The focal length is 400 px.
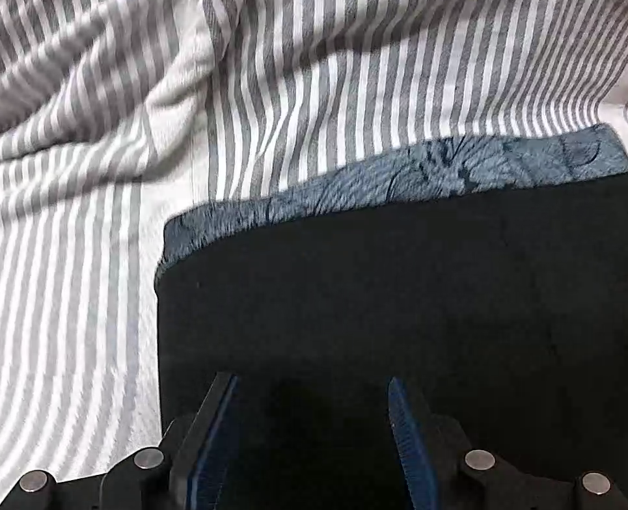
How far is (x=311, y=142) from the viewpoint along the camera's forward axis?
0.265 m

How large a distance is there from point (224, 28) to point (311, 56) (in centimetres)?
6.3

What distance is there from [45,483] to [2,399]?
0.613ft

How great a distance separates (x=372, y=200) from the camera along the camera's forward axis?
0.575 feet

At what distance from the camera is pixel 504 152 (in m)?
0.179

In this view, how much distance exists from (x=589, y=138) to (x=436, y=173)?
0.096m

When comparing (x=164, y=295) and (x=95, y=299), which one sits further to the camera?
(x=95, y=299)

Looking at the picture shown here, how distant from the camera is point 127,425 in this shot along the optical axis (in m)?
0.194

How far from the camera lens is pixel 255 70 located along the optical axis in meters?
0.250

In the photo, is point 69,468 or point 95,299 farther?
point 95,299

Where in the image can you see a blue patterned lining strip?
[397,180]

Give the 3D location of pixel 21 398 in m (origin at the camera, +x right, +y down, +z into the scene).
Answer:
(-0.177, 0.084, 0.184)

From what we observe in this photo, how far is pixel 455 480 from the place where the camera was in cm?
6.3

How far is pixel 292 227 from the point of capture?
0.577ft

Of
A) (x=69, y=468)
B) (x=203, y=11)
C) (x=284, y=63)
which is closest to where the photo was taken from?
(x=69, y=468)

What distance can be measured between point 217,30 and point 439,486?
0.251 m

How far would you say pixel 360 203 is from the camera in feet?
0.576

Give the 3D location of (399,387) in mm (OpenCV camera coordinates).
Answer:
(22, 33, 96)

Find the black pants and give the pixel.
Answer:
(416,304)
